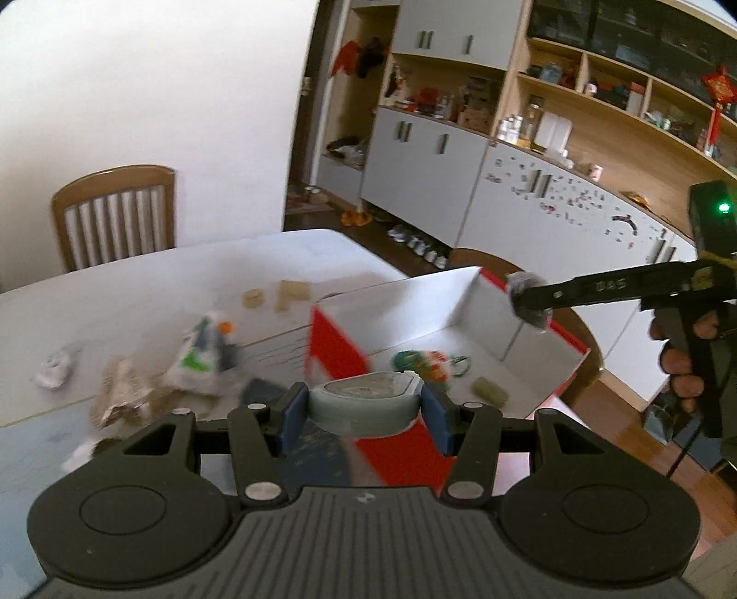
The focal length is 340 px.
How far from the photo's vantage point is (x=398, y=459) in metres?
0.28

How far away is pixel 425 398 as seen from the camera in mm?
124

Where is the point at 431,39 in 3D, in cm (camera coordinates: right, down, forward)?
(44.9, -183.1, 181.1)

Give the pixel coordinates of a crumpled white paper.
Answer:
(56, 368)

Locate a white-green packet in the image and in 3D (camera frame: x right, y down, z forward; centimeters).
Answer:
[202, 354], at (-16.6, 4.8, 32.3)

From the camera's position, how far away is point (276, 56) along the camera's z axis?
100.7cm

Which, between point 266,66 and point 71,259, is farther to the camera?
point 266,66

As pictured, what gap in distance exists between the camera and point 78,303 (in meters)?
0.39

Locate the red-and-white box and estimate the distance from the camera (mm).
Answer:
[340,350], 316 mm

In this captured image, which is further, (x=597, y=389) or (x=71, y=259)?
(x=597, y=389)

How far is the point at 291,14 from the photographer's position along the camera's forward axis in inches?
36.16

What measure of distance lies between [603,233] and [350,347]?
1.79m

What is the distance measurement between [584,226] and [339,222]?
6.090 ft

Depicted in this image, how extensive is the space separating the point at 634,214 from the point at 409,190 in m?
1.55

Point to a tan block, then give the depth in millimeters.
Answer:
(490, 390), 413 millimeters

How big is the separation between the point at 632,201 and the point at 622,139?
0.44 meters

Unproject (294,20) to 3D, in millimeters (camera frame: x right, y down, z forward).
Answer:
(-268, -1075, 943)

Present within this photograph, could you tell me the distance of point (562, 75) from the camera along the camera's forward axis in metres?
1.47

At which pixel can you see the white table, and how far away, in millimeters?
(161, 276), 491 millimeters

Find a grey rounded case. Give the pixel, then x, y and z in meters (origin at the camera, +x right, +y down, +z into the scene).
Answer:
(366, 403), at (0.000, 0.035, 0.121)

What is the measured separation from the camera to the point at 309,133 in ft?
9.51

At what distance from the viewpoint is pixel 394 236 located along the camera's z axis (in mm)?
2622

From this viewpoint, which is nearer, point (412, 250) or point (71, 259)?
point (71, 259)
